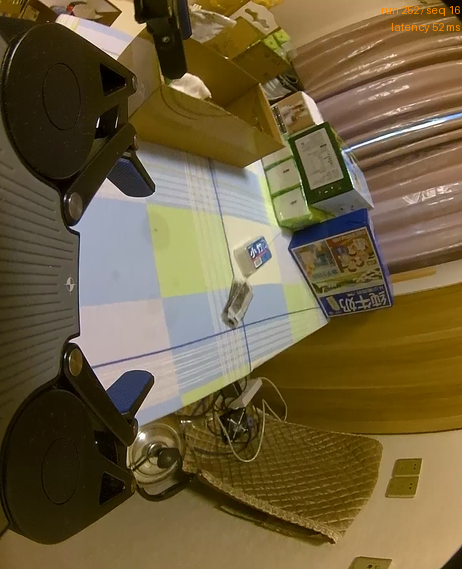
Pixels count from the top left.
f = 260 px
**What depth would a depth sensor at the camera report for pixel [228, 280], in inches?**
about 19.7 inches

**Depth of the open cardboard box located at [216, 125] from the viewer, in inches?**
about 15.8 inches

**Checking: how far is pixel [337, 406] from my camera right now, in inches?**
about 33.1 inches

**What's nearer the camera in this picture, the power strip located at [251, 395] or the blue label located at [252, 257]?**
the blue label

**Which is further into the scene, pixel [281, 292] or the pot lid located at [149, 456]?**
pixel [281, 292]

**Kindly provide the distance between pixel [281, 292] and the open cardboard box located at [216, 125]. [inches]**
about 15.9 inches

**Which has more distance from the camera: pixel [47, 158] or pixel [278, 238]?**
pixel [278, 238]

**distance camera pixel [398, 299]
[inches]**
about 26.5 inches

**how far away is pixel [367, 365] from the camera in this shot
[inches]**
about 29.7 inches

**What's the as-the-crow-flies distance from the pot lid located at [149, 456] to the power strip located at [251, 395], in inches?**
about 18.7 inches

